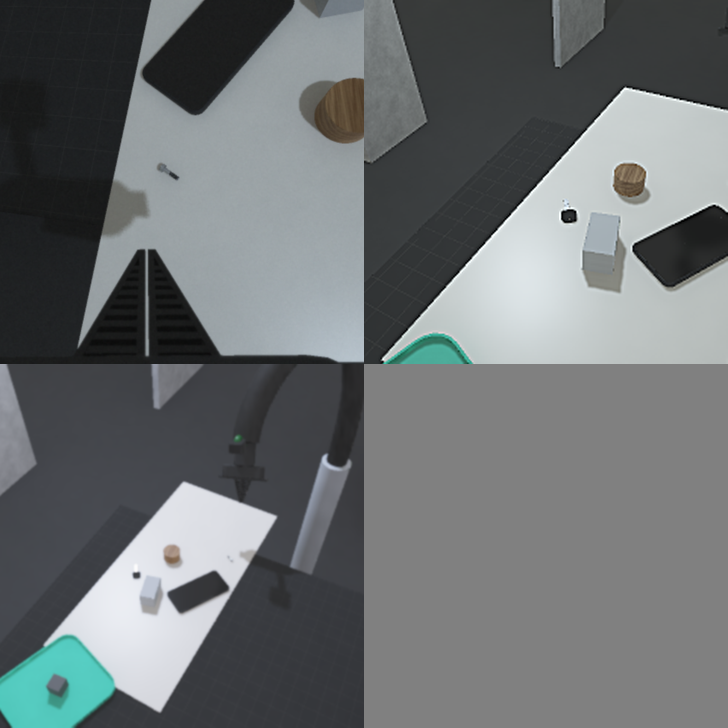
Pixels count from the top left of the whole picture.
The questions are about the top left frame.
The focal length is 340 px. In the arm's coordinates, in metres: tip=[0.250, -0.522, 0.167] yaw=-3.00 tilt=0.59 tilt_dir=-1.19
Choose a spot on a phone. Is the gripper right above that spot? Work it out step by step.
Phone: at (217, 40)
Going straight down, the gripper lands at: (173, 255)
Error right in the picture ≈ 0.046 m
Error up in the picture ≈ 0.190 m
Picture right, in the arm's axes = (cos(yaw), sin(yaw)) = (cos(-3.00), sin(-3.00)) = (-0.990, -0.141)
Picture up, in the arm's axes = (-sin(yaw), cos(yaw)) = (0.141, -0.990)
Move = error right × picture right + error up × picture up = 0.046 × (-0.990, -0.141) + 0.190 × (0.141, -0.990) = (-0.019, -0.195) m
New position = tip + move = (0.250, -0.522) + (-0.019, -0.195) = (0.231, -0.717) m
Length of the move = √((-0.019)² + (-0.195)²) = 0.196 m
Lined up (within 0.02 m)? 0.196 ≥ 0.02, so no
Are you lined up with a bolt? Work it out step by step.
Bolt: at (169, 172)
Going straight down, the gripper lands at: (173, 255)
Error right in the picture ≈ -0.001 m
Error up in the picture ≈ 0.069 m
Picture right, in the arm's axes = (cos(yaw), sin(yaw)) = (cos(-3.00), sin(-3.00)) = (-0.990, -0.141)
Picture up, in the arm's axes = (-sin(yaw), cos(yaw)) = (0.141, -0.990)
Move = error right × picture right + error up × picture up = -0.001 × (-0.990, -0.141) + 0.069 × (0.141, -0.990) = (0.011, -0.068) m
New position = tip + move = (0.250, -0.522) + (0.011, -0.068) = (0.261, -0.590) m
Length of the move = √(0.011² + (-0.068)²) = 0.069 m
Lined up (within 0.02 m)? 0.069 ≥ 0.02, so no
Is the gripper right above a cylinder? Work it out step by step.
Cylinder: at (351, 111)
Going straight down, the gripper lands at: (173, 255)
Error right in the picture ≈ 0.141 m
Error up in the picture ≈ 0.105 m
Picture right, in the arm's axes = (cos(yaw), sin(yaw)) = (cos(-3.00), sin(-3.00)) = (-0.990, -0.141)
Picture up, in the arm's axes = (-sin(yaw), cos(yaw)) = (0.141, -0.990)
Move = error right × picture right + error up × picture up = 0.141 × (-0.990, -0.141) + 0.105 × (0.141, -0.990) = (-0.125, -0.124) m
New position = tip + move = (0.250, -0.522) + (-0.125, -0.124) = (0.125, -0.646) m
Length of the move = √((-0.125)² + (-0.124)²) = 0.176 m
Lined up (within 0.02 m)? 0.176 ≥ 0.02, so no
